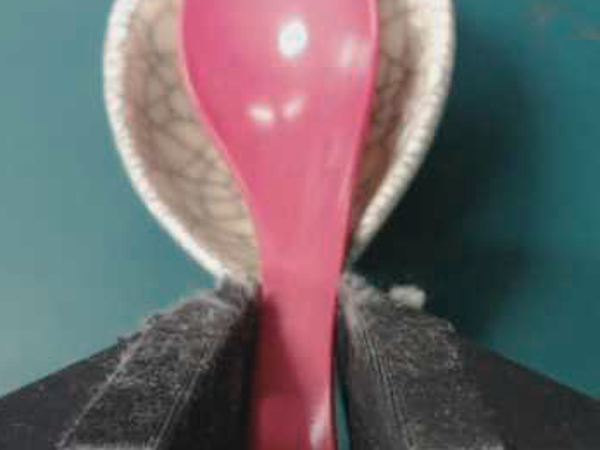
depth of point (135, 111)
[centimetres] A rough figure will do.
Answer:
Looking through the camera, point (135, 111) is about 18 centimetres away.
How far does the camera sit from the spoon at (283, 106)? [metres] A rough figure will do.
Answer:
The camera is separated from the spoon at (283, 106) by 0.18 metres.
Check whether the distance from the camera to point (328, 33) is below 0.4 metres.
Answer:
yes
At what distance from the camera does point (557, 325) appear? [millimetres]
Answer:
The camera sees point (557, 325) at a depth of 189 millimetres.
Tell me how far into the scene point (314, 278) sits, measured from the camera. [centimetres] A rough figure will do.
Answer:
The distance between the lens and point (314, 278) is 16 centimetres.
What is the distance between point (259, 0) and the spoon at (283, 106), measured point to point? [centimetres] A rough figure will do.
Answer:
Straight-line distance, point (259, 0) to the spoon at (283, 106): 2 centimetres.
